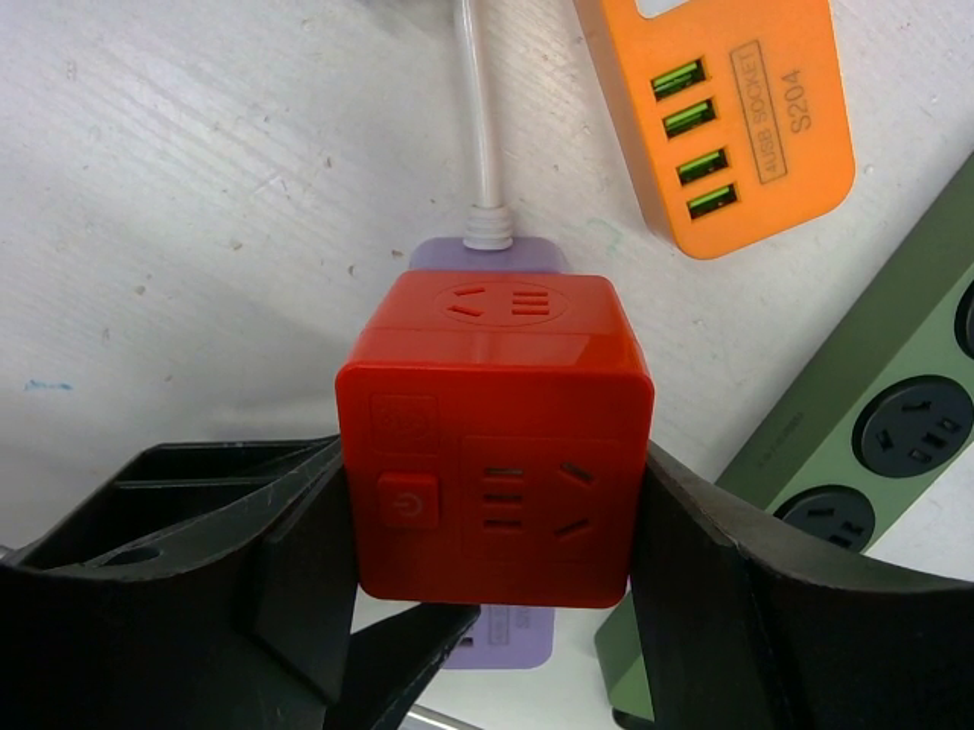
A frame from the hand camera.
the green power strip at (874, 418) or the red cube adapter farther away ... green power strip
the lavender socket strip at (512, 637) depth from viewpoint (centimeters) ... 21.9
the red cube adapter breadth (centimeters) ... 5.7
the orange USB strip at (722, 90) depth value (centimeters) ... 14.1
